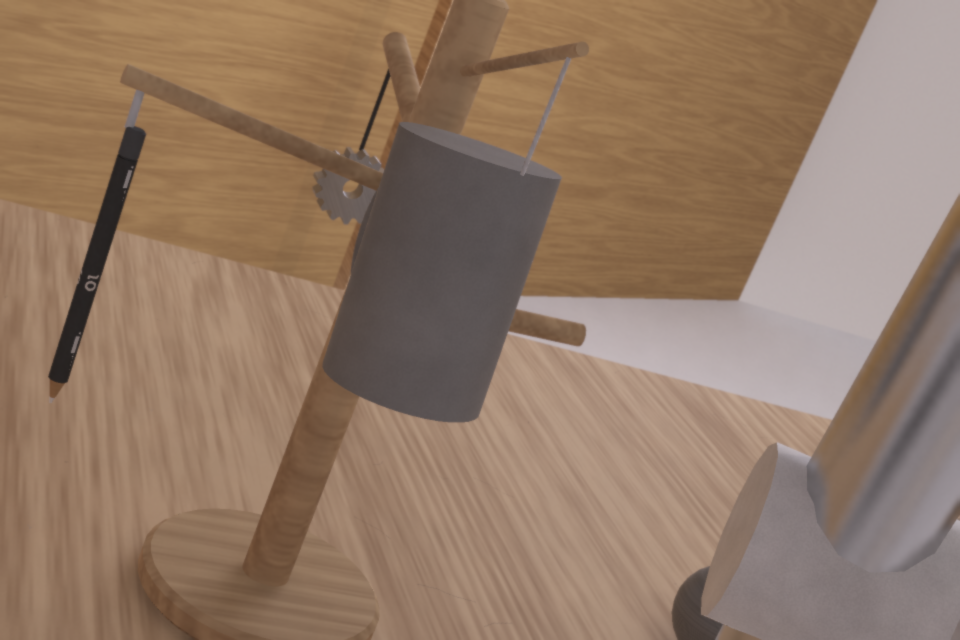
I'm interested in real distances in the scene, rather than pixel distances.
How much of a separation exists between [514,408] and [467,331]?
0.525m

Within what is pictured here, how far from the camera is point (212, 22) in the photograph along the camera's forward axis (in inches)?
131.70

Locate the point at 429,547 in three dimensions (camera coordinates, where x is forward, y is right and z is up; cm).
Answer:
(79.7, -2.8, -12.6)

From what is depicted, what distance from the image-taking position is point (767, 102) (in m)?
5.361

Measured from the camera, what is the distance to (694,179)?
17.224ft

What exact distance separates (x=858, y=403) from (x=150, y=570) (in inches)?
12.75

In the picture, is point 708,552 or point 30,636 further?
point 708,552

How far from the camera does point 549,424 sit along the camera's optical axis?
104.8 cm

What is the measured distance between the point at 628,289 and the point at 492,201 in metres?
4.803

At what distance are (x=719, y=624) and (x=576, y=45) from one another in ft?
1.249

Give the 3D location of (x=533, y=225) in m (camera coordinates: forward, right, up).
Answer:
(0.533, 0.020, 0.035)

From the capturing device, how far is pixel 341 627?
65.9cm

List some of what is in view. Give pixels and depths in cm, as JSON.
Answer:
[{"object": "mug", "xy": [438, 273], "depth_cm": 52.2}]

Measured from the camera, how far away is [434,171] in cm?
51.7

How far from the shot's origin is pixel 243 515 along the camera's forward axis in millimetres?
722

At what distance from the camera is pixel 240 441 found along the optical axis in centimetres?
83.1

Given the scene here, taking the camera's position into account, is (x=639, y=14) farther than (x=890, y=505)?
Yes

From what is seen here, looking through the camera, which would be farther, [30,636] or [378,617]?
[378,617]
